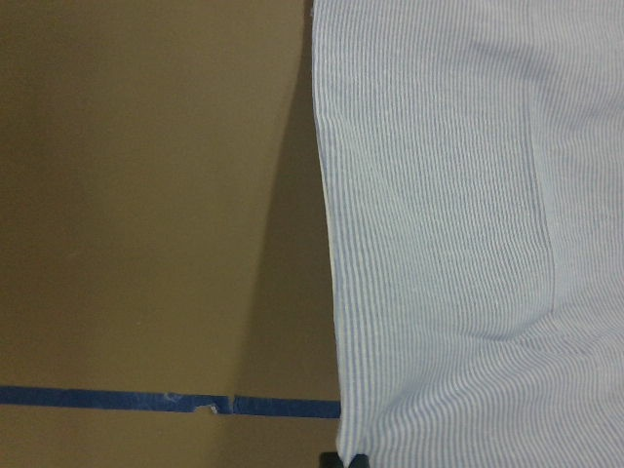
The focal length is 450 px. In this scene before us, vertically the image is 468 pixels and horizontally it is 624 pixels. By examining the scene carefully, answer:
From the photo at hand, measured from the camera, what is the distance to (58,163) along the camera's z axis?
0.241 metres

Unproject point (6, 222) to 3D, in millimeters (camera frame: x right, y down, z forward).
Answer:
(-161, -7, 237)

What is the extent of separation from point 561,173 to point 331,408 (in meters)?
0.191

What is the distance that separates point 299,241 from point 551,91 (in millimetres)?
172

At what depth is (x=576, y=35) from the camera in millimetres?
268

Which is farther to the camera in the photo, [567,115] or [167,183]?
[567,115]

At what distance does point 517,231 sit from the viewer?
260 millimetres

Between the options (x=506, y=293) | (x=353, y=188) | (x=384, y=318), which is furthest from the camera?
(x=506, y=293)

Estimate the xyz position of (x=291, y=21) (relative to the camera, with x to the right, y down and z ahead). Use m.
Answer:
(-0.012, -0.120, 0.254)

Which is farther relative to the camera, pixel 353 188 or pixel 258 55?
pixel 258 55

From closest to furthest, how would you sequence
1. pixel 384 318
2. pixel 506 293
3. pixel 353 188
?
pixel 384 318, pixel 353 188, pixel 506 293

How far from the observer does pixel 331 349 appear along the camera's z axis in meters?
0.256

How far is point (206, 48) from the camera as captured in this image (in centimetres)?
25.0

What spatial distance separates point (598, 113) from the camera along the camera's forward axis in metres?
0.269

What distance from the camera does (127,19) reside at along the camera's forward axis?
0.245 metres

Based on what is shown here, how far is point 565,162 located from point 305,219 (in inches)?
6.21

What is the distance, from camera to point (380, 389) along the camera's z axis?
7.30 inches

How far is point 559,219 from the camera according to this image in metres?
0.265

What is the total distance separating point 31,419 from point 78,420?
2.4 cm

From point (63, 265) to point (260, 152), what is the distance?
121 millimetres

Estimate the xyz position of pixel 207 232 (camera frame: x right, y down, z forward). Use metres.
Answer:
(-0.058, -0.002, 0.249)

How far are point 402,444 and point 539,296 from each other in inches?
4.87

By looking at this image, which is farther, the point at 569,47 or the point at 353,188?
the point at 569,47
